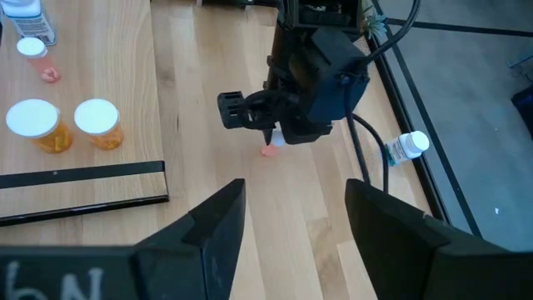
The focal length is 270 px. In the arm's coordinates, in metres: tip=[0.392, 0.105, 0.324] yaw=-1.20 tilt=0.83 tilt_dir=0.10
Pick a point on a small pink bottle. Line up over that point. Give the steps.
Small pink bottle: pixel (32, 49)
Where the gripper would land: (211, 246)
Offset right in the image ~ -0.244 m
Offset up in the image ~ 0.209 m
Image right, in the arm's axes = (cos(yaw), sin(yaw)) = (cos(-1.20), sin(-1.20)) = (0.362, -0.932)
Image up, in the arm's axes = (-sin(yaw), cos(yaw)) = (0.932, 0.362)
Move = offset right * image right + offset up * image up = -0.244 * (0.362, -0.932) + 0.209 * (0.932, 0.362) = (0.106, 0.303) m
New position = tip + move = (0.392, 0.105) + (0.106, 0.303) = (0.498, 0.408) m
Length of the move = sqrt(0.106**2 + 0.303**2) = 0.321 m
Lined up before the move (within 0.02 m)? 0.321 >= 0.02, so no
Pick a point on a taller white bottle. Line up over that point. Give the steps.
Taller white bottle: pixel (32, 25)
Where the gripper would land: (211, 246)
Offset right in the image ~ -0.267 m
Offset up in the image ~ 0.260 m
Image right, in the arm's axes = (cos(yaw), sin(yaw)) = (cos(-1.20), sin(-1.20)) = (0.362, -0.932)
Image up, in the arm's axes = (-sin(yaw), cos(yaw)) = (0.932, 0.362)
Move = offset right * image right + offset up * image up = -0.267 * (0.362, -0.932) + 0.260 * (0.932, 0.362) = (0.146, 0.343) m
New position = tip + move = (0.392, 0.105) + (0.146, 0.343) = (0.538, 0.448) m
Length of the move = sqrt(0.146**2 + 0.343**2) = 0.373 m
Lined up before the move (within 0.02 m)? 0.373 >= 0.02, so no
